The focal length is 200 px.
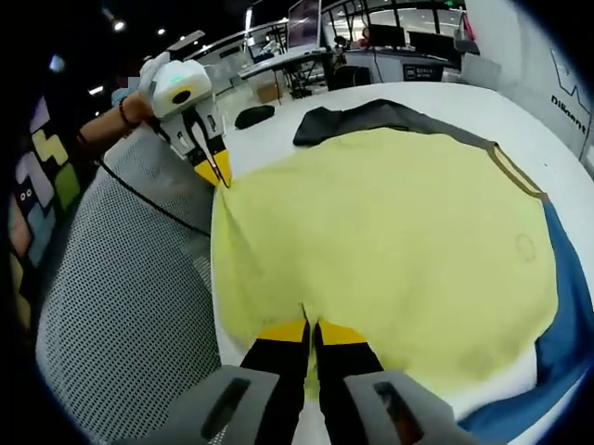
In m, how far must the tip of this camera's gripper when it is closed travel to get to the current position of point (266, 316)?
0.05

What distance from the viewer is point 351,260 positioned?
0.15 m

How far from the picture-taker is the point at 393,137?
0.23m

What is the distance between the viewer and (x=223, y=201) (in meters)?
0.23

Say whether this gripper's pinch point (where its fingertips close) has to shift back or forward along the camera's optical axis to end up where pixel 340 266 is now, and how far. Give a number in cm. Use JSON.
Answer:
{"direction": "forward", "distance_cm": 2.3}

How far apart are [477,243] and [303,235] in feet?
0.54

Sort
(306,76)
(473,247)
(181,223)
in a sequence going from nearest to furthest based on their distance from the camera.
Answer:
(473,247) < (181,223) < (306,76)

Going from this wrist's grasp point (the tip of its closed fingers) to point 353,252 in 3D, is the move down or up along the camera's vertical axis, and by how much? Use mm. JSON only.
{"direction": "up", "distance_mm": 39}

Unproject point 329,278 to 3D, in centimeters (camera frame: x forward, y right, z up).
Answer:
(14.7, 1.6, -3.6)

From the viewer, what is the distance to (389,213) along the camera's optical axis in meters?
0.17

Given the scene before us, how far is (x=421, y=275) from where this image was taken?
0.13 meters

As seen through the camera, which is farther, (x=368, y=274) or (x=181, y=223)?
(x=181, y=223)

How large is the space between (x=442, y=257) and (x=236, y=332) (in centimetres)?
17.7

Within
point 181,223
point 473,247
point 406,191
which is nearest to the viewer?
point 473,247

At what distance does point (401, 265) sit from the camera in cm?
13.8

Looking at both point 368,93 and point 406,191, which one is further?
point 368,93

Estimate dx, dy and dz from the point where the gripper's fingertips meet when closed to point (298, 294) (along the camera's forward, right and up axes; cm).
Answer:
(1.7, -1.9, 0.8)

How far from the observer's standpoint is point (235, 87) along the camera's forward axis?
4.43 meters

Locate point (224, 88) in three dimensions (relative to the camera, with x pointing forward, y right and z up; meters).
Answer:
(4.303, -2.538, 4.329)

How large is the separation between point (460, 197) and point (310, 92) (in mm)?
3628

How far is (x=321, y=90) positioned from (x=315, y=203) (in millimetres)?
3579

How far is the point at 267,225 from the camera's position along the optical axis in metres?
0.19

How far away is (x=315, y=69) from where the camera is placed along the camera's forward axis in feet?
10.17

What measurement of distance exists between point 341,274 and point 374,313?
1.56 inches

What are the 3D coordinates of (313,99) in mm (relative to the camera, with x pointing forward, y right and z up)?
(410, 12, 333)

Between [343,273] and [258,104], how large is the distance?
3.99 meters

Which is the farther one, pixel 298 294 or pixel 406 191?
pixel 406 191
